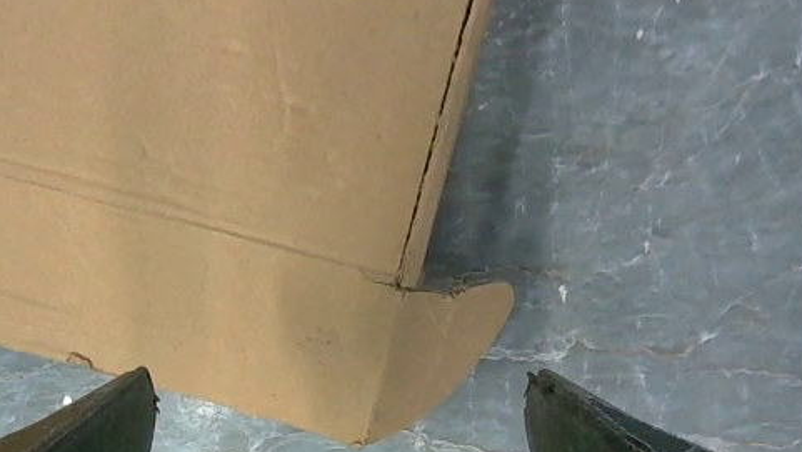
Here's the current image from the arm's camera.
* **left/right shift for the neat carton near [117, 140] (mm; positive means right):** -65
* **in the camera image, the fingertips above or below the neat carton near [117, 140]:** below
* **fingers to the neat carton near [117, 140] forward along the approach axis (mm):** 79
